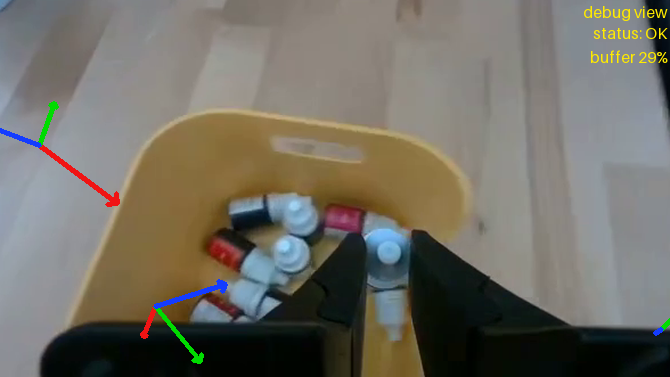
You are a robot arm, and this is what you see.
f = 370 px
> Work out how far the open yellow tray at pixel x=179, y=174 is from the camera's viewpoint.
185 millimetres
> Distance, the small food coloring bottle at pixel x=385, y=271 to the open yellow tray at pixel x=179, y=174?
129 millimetres
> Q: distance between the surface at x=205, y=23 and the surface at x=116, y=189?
149 millimetres
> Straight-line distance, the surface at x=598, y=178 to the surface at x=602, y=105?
57 millimetres
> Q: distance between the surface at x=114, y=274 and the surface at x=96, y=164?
136 millimetres
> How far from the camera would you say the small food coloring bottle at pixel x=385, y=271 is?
100 millimetres
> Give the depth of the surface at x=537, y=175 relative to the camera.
234 millimetres
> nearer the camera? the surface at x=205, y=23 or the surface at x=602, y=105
The surface at x=602, y=105
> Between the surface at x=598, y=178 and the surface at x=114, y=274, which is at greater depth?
The surface at x=598, y=178
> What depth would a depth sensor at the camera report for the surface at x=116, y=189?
248 millimetres
